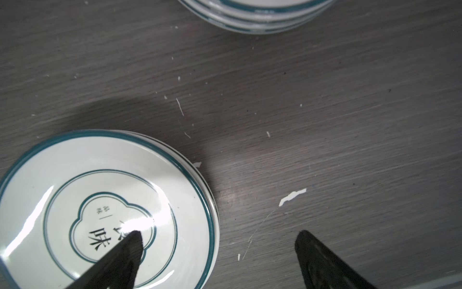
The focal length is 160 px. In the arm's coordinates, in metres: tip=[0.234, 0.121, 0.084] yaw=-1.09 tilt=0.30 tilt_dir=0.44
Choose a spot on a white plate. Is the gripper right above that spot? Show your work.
White plate: at (89, 188)
Where the gripper would land: (222, 185)
Offset right in the image ≈ -0.108 m
Offset up in the image ≈ 0.013 m
Image right, in the arm's axes = (cos(yaw), sin(yaw)) = (cos(-1.09), sin(-1.09)) = (0.462, -0.887)
Image up, in the arm's axes = (-sin(yaw), cos(yaw)) = (0.887, 0.462)
Move = offset right × image right + offset up × image up = -0.108 × (0.462, -0.887) + 0.013 × (0.887, 0.462) = (-0.038, 0.102) m
New position = tip + move = (0.234, 0.121) + (-0.038, 0.102) = (0.196, 0.223) m
Length of the move = √((-0.038)² + 0.102²) = 0.109 m
Lined up (within 0.02 m)? 0.109 ≥ 0.02, so no
